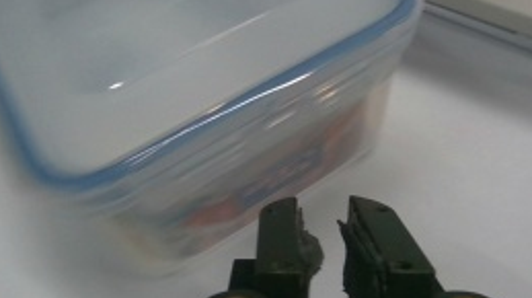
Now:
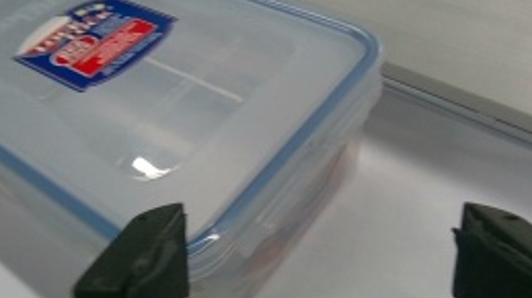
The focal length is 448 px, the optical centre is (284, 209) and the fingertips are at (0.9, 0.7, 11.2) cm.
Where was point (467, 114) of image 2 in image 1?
[507, 36]
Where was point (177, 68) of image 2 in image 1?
out of view
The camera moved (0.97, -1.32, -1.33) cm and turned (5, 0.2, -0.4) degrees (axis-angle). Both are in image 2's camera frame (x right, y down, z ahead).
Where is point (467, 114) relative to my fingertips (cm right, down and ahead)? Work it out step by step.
Same point in image 1: (507, 36)
Lens distortion: small
With the camera's turn undone = (507, 36) rotated by (-5, -0.2, 0.4) degrees = (500, 81)
Disparity in x = 500 - 467 = 33 px
Pixels from centre = 500 - 284 = 216 px
Depth = (focal length * move right - pixels from centre * move ahead) / disparity = (448 * 0.97 - 216 * (-1.33)) / 33 = (434.56 - (-287.28)) / 33 = 721.84 / 33 = 21.9 cm
Right of the camera = (x - centre x) * depth / focal length = (467 - 284) * 21.9 / 448 = 8.9 cm
Down from the camera = (y - centre y) * depth / focal length = (114 - 209) * 21.9 / 448 = -4.6 cm
From the fingertips = (right, down, depth) - fingertips = (8.9, -4.6, 21.9) - (0.9, 0.7, 11.2) = (8.0, -5.3, 10.7) cm
Would the fingertips close on that exact spot? no
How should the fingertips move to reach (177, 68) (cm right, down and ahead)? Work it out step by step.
Same point in image 1: out of view, so can't triangulate
Depth ≈ 16.1 cm
Right of the camera = (x - centre x) * depth / focal length = (177 - 284) * 16.1 / 448 = -3.8 cm
Down from the camera = (y - centre y) * depth / focal length = (68 - 209) * 16.1 / 448 = -5.1 cm
From the fingertips = (right, down, depth) - fingertips = (-3.8, -5.1, 16.1) - (0.9, 0.7, 11.2) = (-4.7, -5.8, 4.9) cm
Would the fingertips close on that exact spot? no
